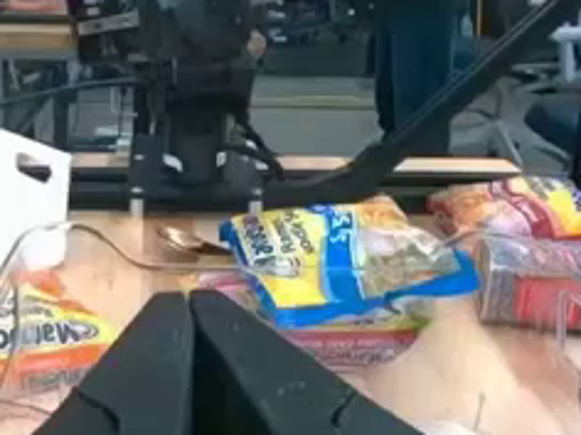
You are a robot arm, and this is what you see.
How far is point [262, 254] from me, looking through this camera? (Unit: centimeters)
46.8 centimeters
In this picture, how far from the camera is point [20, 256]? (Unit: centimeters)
56.0 centimeters
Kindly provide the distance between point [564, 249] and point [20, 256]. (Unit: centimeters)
37.7 centimeters
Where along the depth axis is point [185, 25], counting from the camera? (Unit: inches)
20.1 inches
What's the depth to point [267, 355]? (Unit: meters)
0.085 meters
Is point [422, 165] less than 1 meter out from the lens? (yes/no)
yes
